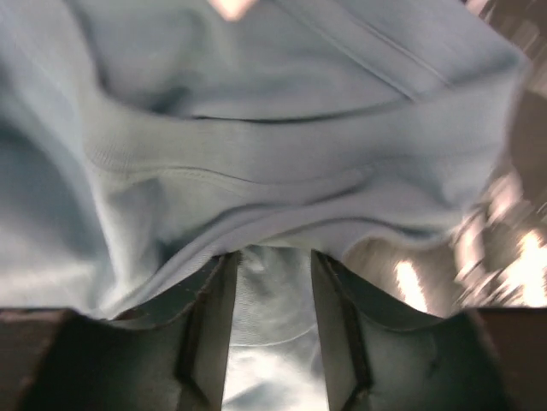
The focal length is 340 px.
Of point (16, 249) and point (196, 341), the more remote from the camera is point (16, 249).
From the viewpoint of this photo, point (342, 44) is 10.6 centimetres away.
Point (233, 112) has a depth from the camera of 11.6 centimetres.
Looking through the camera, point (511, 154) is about 12.1 centimetres away.
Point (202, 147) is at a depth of 12.2 centimetres.
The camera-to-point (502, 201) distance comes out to 13.1 centimetres.
